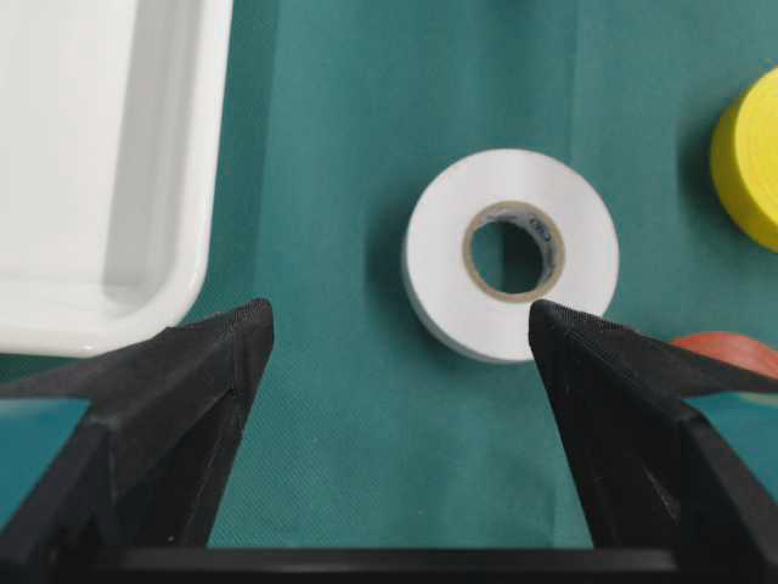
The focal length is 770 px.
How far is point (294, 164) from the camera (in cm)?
28.5
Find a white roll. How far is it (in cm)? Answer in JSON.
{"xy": [523, 187], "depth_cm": 27.4}
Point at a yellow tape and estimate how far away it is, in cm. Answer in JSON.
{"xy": [744, 151], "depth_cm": 28.6}
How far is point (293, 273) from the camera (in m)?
0.278
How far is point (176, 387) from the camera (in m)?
0.115
